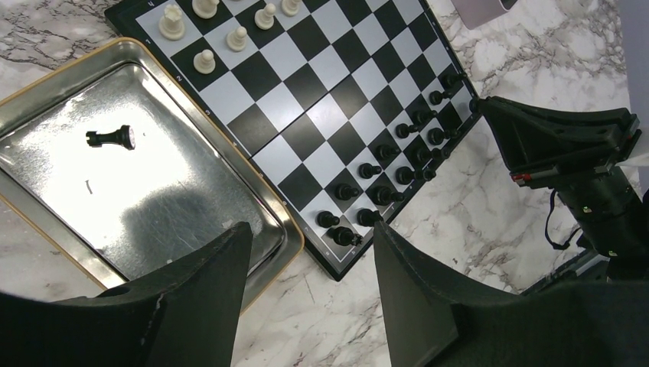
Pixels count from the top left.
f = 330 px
How far does the hand need to go straight ahead to be even with the metal tray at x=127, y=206? Tell me briefly. -> Looks like 0.066 m.
Still short of the board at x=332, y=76 after the jaws advance 0.38 m straight ahead? Yes or no? -> No.
I need to line up with the metal tray. How far sideways? Tell me briefly. -> For the metal tray: 0.141 m left.
You're trying to reach the board. Move left or right? Answer in a sentence. -> The answer is right.
